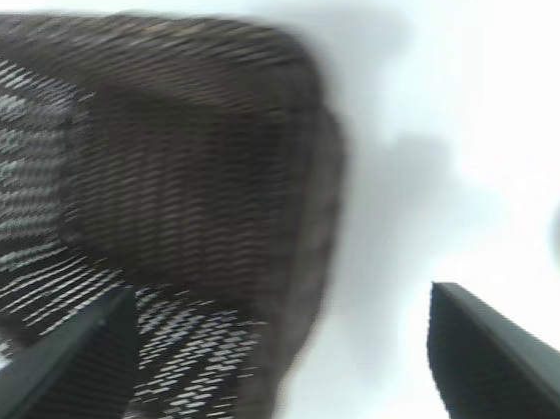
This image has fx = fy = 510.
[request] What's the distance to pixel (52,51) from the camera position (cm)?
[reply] 28.0 cm from the camera.
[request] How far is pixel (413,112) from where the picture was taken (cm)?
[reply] 29.0 cm, roughly.
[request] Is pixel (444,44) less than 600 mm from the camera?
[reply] Yes.
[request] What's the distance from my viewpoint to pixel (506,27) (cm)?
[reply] It's about 26.9 cm away.
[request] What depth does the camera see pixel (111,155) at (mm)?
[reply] Maybe 391 mm.
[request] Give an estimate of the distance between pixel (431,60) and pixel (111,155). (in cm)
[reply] roughly 24.1 cm
